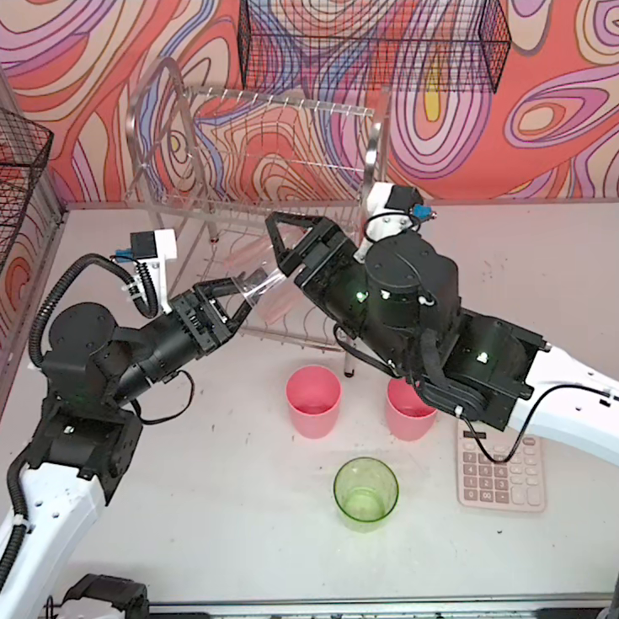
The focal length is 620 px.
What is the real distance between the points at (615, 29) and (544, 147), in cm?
23.5
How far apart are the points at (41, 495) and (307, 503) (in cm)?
45.1
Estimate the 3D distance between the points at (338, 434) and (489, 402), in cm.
46.9
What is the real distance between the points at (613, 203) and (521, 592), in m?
0.81
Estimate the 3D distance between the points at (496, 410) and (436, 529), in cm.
42.7
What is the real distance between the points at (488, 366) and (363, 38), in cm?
70.2
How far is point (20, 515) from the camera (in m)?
0.49
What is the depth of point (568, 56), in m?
1.05
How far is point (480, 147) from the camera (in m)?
1.19
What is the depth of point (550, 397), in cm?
44.9
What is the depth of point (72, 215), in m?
1.24
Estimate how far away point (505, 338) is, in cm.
50.9
